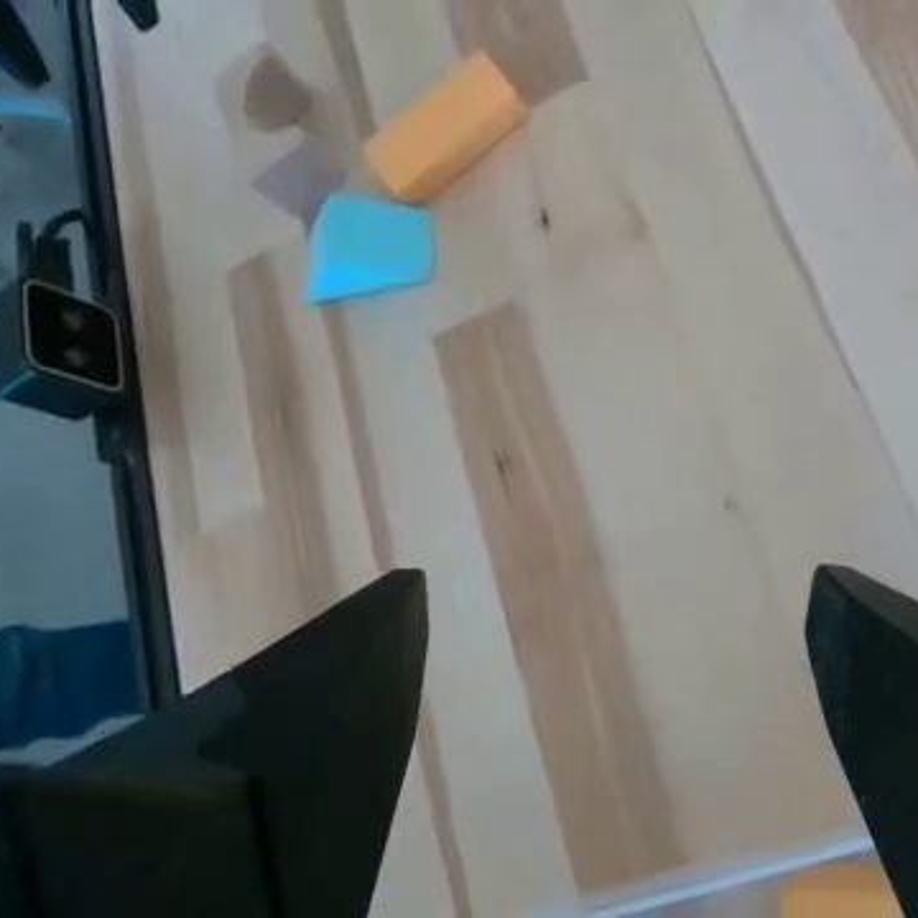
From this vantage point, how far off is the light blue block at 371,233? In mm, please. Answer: I'd estimate 317 mm.
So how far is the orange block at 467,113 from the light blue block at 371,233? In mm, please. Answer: The distance is about 59 mm.
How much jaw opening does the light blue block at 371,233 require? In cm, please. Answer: I'd put it at 4.7 cm.
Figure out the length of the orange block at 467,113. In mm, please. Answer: Maybe 60 mm.
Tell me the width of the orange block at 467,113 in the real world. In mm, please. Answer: About 31 mm across.
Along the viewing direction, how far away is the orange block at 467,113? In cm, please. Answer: I'd estimate 31.5 cm.
